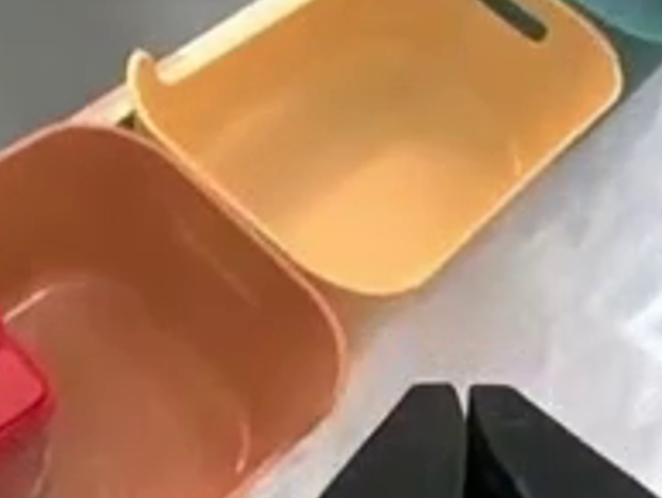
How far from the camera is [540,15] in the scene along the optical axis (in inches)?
20.55

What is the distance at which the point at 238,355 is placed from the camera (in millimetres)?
425

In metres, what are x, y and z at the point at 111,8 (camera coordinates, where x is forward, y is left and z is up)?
(1.734, 0.339, 0.373)

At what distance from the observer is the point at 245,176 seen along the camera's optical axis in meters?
0.509

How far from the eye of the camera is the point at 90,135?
16.01 inches

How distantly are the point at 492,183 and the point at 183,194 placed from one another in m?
0.186

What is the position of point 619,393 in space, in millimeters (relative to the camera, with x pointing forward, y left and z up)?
(496, -130, -65)

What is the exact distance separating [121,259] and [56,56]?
4.226ft

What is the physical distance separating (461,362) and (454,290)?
0.037 m

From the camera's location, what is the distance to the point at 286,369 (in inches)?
15.92

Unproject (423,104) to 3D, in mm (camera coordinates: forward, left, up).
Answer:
(559, -47, 73)

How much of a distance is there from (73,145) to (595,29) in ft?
0.818

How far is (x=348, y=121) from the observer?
54.4 cm

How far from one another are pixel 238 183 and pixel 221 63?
0.178 ft

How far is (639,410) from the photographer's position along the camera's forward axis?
49.3cm

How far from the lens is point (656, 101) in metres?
0.612

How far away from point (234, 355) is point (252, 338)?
1.6 centimetres

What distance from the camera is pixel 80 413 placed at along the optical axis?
42.6 cm
